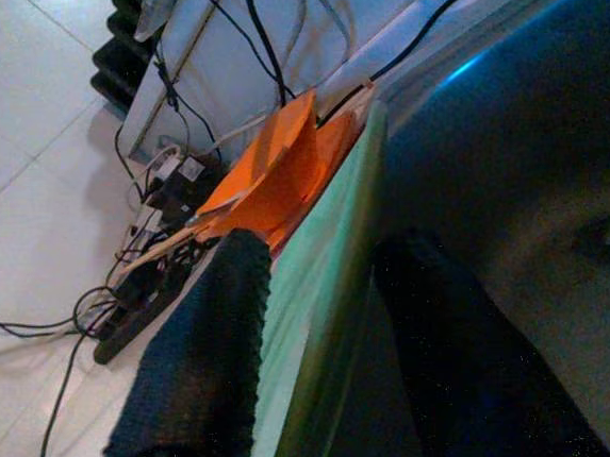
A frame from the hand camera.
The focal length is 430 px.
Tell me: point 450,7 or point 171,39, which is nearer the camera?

point 450,7

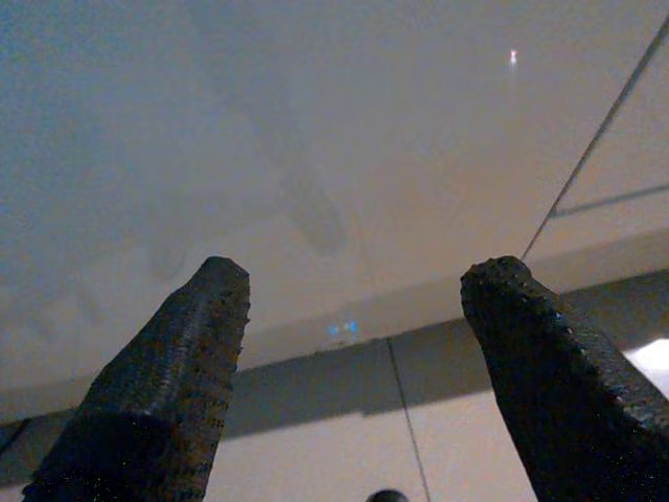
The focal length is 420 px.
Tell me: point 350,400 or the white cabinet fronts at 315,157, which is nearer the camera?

white cabinet fronts at 315,157

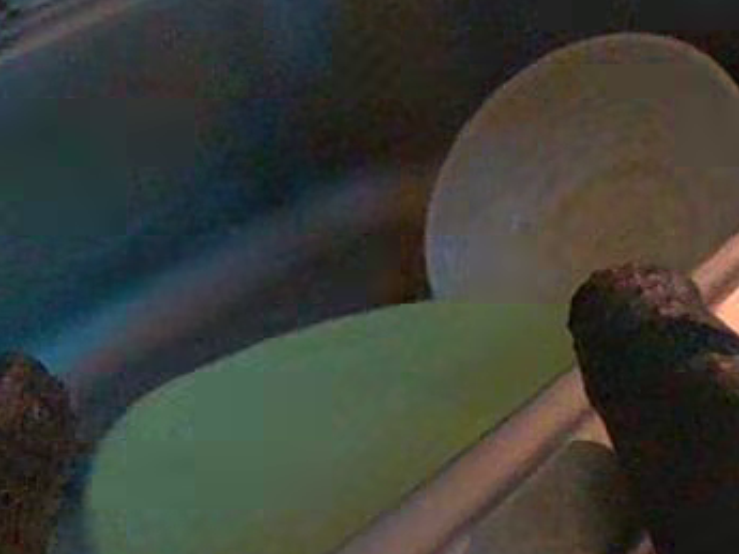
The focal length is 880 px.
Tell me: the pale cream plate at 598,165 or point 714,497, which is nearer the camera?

point 714,497

